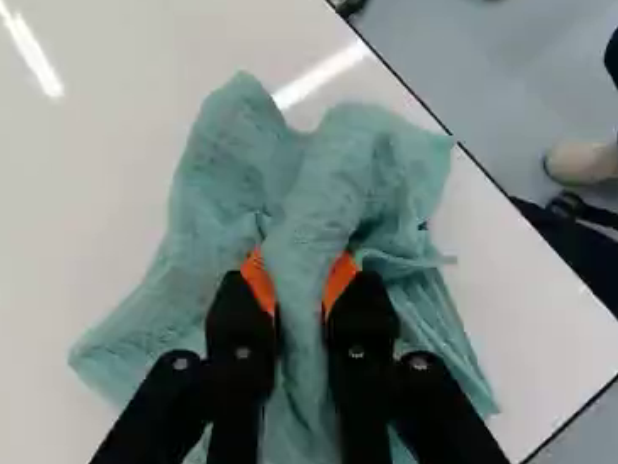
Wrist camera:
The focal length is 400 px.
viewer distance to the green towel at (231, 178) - 7.0 inches.
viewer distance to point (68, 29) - 9.4 inches.
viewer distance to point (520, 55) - 43.1 inches.
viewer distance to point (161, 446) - 4.5 inches.
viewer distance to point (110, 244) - 8.6 inches.
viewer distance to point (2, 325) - 8.3 inches.
